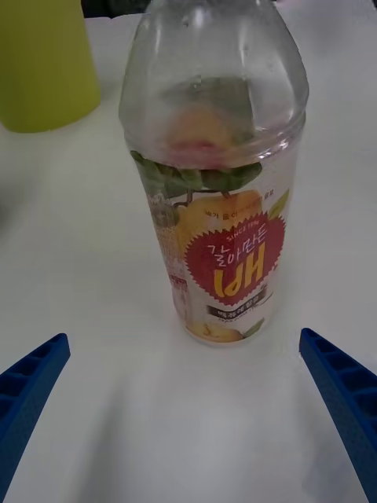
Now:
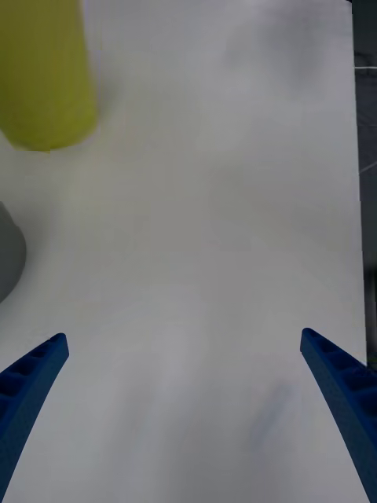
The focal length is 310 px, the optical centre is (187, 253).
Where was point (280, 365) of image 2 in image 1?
[360, 336]
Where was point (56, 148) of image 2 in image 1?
[52, 127]
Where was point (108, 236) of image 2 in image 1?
[97, 194]
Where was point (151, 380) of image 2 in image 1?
[136, 365]
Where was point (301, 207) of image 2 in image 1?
[351, 143]
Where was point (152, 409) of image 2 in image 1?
[136, 413]
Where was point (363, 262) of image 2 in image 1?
out of view
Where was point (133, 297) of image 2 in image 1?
[120, 255]
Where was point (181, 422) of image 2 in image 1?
[185, 436]
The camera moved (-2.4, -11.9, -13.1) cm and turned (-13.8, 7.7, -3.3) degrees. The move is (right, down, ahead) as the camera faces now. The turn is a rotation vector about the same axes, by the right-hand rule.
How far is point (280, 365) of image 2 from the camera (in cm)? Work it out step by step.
Match in image 1: (360, 336)
Lens distortion: small
With the camera's turn undone = (360, 336) rotated by (13.8, -7.7, 3.3) degrees = (301, 264)
Disparity in y = 264 - 365 = -101 px
Pixels from centre = 264 - 253 = 11 px
Depth = (focal length × move down - pixels from centre × move ahead) / disparity = (310 × (-11.9) - 11 × (-13.1)) / (-101) = (-3689 - (-144.1)) / (-101) = -3544.9 / (-101) = 35.1 cm
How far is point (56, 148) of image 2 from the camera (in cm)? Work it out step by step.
Match in image 1: (52, 127)
Lens distortion: small
With the camera's turn undone = (52, 127) rotated by (13.8, -7.7, 3.3) degrees = (-16, 2)
Disparity in y = 2 - 148 = -146 px
Pixels from centre = 2 - 253 = -251 px
Depth = (focal length × move down - pixels from centre × move ahead) / disparity = (310 × (-11.9) - (-251) × (-13.1)) / (-146) = (-3689 - 3288.1) / (-146) = -6977.1 / (-146) = 47.8 cm
